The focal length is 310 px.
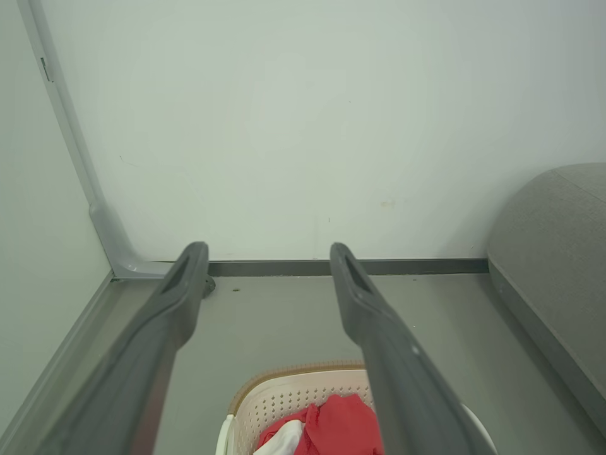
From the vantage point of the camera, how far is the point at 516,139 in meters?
0.624

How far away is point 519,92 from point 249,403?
2.234 feet

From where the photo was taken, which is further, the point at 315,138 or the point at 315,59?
the point at 315,138

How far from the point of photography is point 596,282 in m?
0.475

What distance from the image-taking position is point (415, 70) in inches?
21.17

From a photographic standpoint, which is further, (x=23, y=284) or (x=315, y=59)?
(x=315, y=59)

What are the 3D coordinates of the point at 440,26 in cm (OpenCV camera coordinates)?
(21.5, -31.6, 50.7)

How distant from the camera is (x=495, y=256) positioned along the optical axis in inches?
26.65

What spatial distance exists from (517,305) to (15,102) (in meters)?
0.925

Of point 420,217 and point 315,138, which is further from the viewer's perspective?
point 420,217

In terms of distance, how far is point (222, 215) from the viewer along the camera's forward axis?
648 mm

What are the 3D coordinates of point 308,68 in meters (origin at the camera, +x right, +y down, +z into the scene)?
(0.009, -0.264, 0.517)

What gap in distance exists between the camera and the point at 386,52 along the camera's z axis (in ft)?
1.702

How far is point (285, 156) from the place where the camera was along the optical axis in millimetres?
594

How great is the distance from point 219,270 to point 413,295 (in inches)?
18.33

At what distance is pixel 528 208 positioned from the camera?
61.1 centimetres

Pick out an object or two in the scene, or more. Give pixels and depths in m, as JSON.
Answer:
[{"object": "clothing", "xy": [335, 426], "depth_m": 0.409}, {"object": "basket", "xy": [291, 398], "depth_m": 0.429}]

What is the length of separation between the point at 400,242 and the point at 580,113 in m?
0.404
